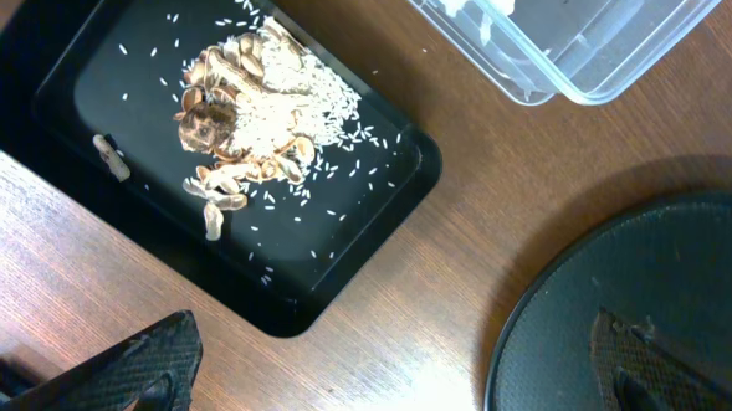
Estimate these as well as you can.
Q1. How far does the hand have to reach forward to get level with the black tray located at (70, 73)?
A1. 22.4 centimeters.

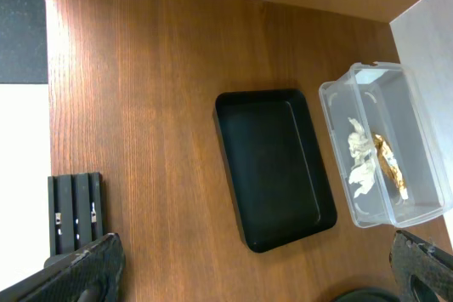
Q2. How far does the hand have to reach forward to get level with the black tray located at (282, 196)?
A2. 34.8 centimeters.

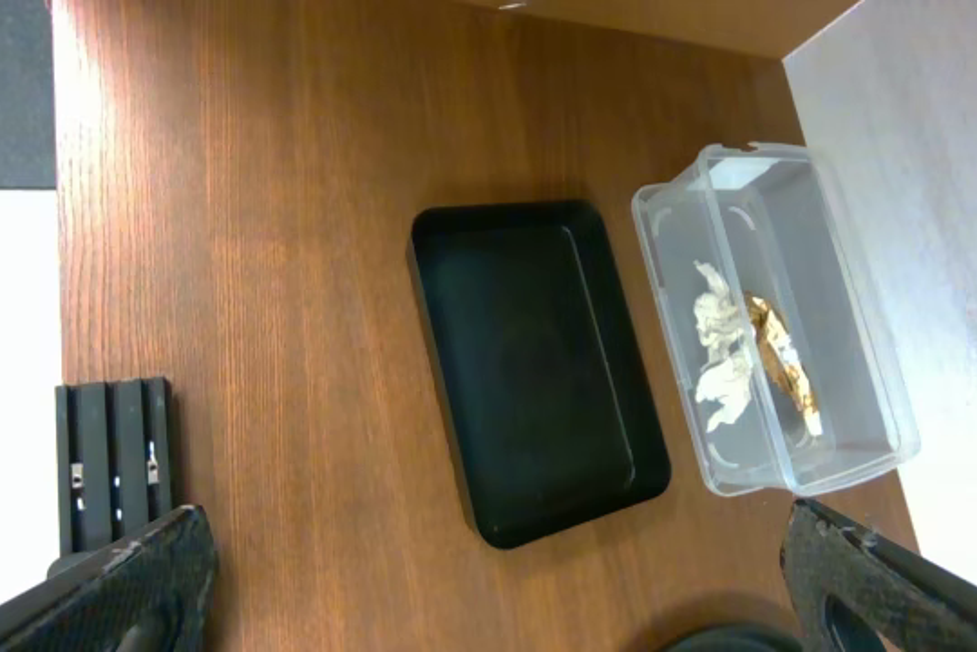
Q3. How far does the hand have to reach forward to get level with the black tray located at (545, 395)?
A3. 37.2 centimeters.

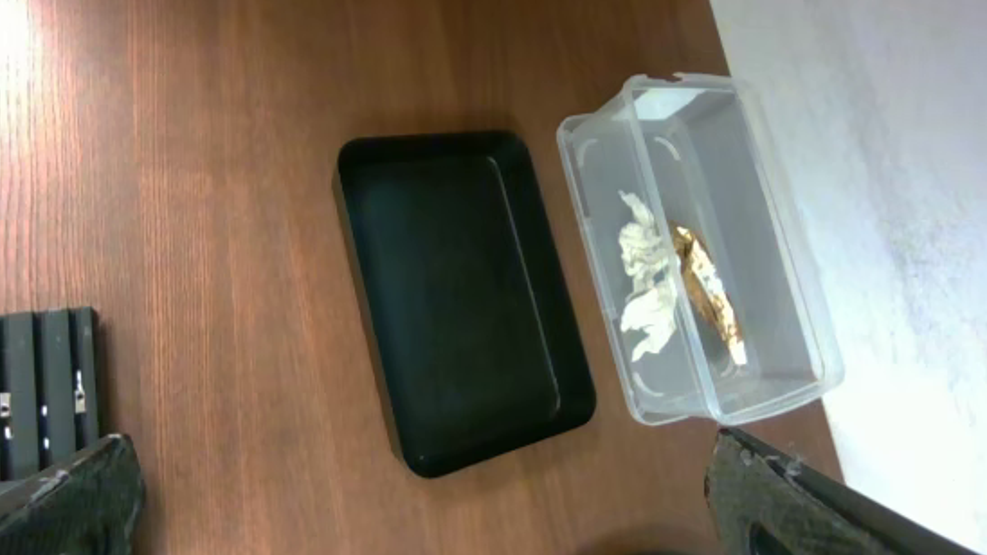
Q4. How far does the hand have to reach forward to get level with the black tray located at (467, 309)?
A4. 37.2 centimeters.

